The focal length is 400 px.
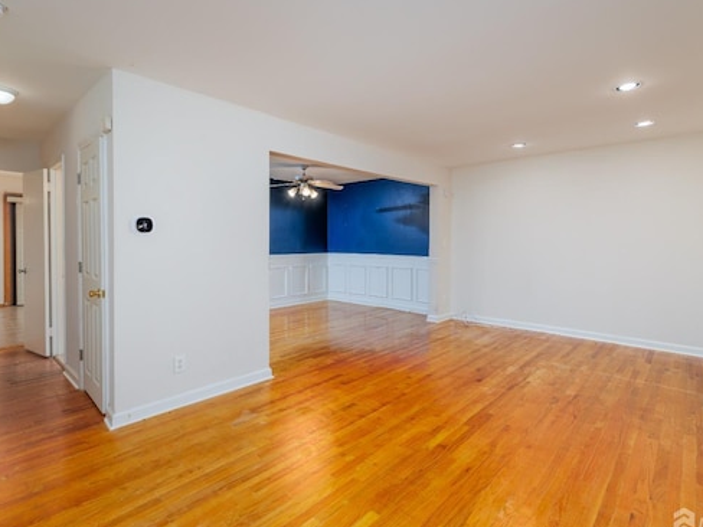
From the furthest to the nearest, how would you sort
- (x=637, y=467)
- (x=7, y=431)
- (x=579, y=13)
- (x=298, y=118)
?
(x=298, y=118), (x=7, y=431), (x=637, y=467), (x=579, y=13)

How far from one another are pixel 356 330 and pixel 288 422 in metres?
3.08

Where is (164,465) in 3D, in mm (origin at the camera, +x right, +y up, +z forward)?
(-1123, -1217, 2527)

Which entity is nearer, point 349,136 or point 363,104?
point 363,104

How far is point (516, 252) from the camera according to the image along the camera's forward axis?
5.92 m

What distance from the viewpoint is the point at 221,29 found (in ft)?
7.45

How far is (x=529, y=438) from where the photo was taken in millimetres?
2799

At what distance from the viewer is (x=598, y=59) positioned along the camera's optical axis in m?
2.56

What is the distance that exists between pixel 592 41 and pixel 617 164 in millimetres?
3285

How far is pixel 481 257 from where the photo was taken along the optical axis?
6.31 metres

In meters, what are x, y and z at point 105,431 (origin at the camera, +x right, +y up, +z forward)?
(-1.73, -1.18, 2.95)

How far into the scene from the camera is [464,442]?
9.01 ft

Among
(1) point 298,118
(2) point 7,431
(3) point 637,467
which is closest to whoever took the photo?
(3) point 637,467

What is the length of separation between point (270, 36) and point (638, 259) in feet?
16.2

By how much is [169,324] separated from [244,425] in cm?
99

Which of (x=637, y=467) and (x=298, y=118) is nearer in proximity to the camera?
(x=637, y=467)

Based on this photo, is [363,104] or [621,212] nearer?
[363,104]

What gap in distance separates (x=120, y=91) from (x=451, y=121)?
9.55ft

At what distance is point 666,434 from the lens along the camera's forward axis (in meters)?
2.83

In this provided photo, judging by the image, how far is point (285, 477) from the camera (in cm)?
239

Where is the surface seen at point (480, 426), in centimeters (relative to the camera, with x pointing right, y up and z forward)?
(95, -119, 297)

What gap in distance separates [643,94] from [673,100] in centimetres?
39

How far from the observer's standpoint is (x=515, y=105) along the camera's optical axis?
137 inches
